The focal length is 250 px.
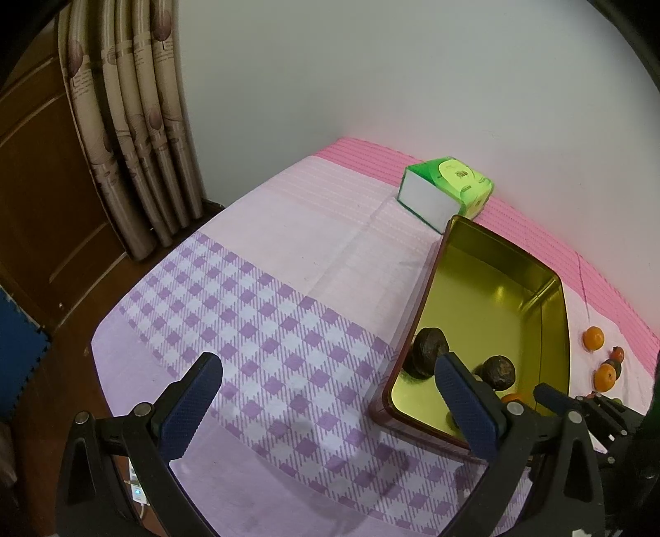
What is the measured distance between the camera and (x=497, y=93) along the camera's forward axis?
0.27 m

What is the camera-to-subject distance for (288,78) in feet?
1.49

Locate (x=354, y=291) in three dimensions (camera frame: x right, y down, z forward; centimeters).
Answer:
(2.5, 1.0, 24.8)

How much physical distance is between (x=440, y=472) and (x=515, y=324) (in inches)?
7.34

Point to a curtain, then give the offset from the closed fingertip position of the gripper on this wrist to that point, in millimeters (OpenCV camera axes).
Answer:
(136,136), offset (-649, -520, 435)

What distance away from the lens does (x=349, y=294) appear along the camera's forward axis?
24.5 centimetres

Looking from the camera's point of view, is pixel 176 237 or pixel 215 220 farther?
pixel 176 237

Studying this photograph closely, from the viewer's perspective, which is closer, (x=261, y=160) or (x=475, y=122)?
(x=475, y=122)

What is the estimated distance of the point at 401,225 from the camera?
12.51 inches

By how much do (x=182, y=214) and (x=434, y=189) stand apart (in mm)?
1012

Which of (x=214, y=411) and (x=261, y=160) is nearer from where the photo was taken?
(x=214, y=411)

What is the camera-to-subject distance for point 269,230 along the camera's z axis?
0.29 meters

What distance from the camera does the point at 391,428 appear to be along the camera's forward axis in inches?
6.82

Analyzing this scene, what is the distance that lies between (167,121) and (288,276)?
880mm

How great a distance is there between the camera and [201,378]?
83mm

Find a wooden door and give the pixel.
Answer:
(37, 186)

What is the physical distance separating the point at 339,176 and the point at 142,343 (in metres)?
0.36

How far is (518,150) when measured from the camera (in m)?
0.32

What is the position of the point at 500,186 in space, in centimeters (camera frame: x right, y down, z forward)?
(33.5, -18.4, 39.1)
